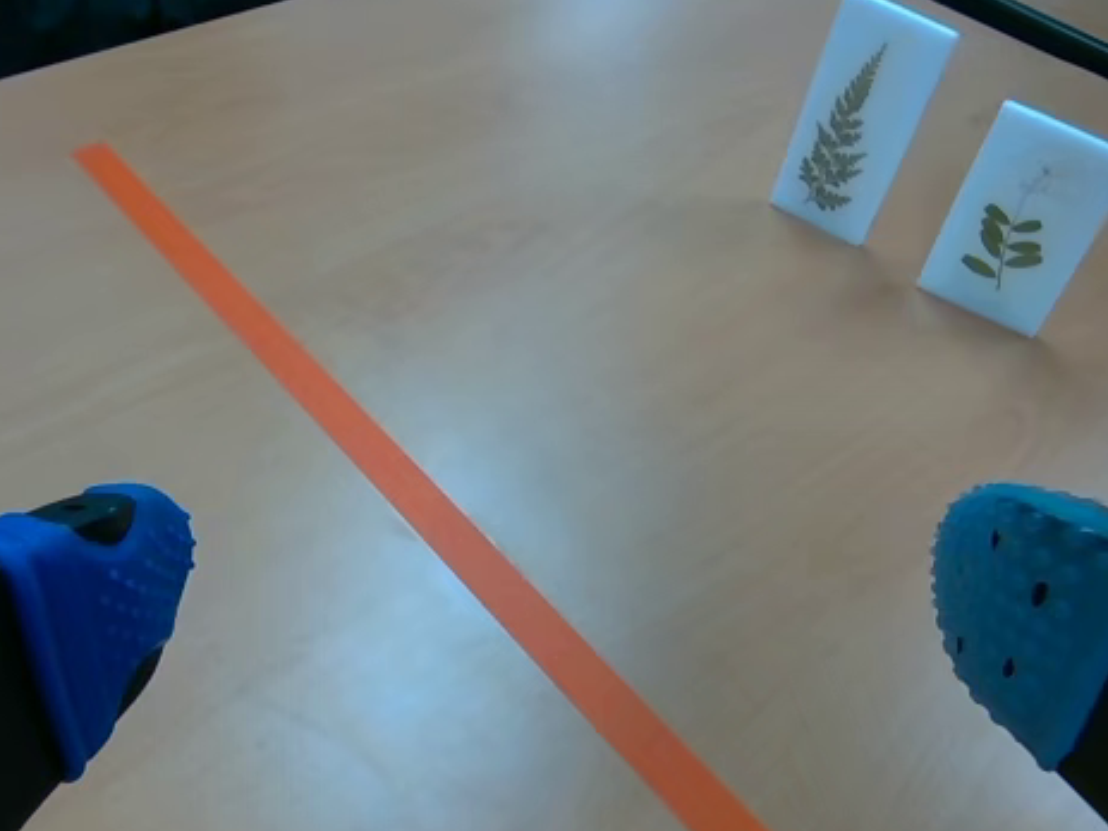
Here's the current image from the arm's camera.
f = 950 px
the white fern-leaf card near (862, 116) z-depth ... 45.5 centimetres.
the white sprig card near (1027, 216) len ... 9.3 centimetres.
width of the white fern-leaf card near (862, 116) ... 5.5 centimetres.
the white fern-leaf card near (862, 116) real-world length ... 11.1 centimetres.
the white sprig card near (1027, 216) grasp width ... 6.2 centimetres.
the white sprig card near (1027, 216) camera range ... 42.7 centimetres.
